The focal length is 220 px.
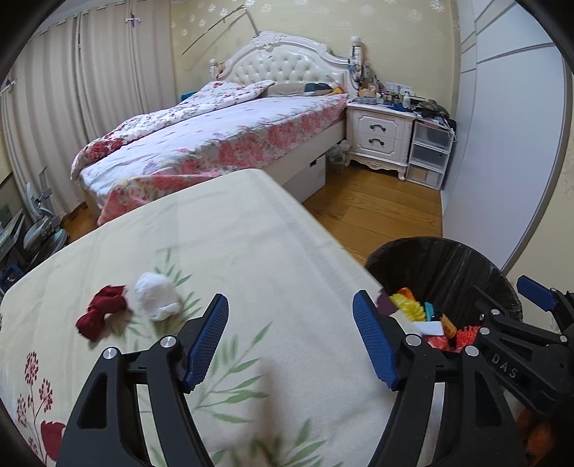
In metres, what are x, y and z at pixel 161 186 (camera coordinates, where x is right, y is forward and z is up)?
(-0.325, 0.479, 0.140)

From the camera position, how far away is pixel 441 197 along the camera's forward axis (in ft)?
4.567

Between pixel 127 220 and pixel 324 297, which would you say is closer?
pixel 324 297

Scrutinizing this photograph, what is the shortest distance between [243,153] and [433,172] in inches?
58.08

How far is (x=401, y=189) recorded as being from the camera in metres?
1.471

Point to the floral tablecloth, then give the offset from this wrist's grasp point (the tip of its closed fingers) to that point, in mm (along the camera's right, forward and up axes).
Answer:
[251,234], offset (-41, 101, 43)

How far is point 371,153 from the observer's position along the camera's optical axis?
156.5cm

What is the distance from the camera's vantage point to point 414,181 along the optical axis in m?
1.544

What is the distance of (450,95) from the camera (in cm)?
117.3

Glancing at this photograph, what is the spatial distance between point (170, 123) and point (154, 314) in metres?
1.383

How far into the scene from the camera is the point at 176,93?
2.275m

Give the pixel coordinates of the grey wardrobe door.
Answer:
[509, 144]

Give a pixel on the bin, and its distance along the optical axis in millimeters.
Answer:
(448, 259), 291 millimeters

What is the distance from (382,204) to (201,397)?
56.69 inches

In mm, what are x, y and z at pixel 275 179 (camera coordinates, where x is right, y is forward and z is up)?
(-69, 1001, 289)

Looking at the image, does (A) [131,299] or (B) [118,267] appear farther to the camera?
(B) [118,267]

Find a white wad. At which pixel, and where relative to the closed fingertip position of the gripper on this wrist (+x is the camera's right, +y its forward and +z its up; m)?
(156, 300), offset (-0.102, 0.011, -0.010)

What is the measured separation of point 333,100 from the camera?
1304 mm

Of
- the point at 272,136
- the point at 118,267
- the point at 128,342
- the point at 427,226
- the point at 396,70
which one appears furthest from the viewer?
the point at 396,70

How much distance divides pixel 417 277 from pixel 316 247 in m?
0.219

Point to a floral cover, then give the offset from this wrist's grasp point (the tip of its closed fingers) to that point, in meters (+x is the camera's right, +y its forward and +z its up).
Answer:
(215,144), offset (-0.242, 0.509, 0.351)

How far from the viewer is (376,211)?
1287 millimetres

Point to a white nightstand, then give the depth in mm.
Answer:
[380,137], 1440 mm
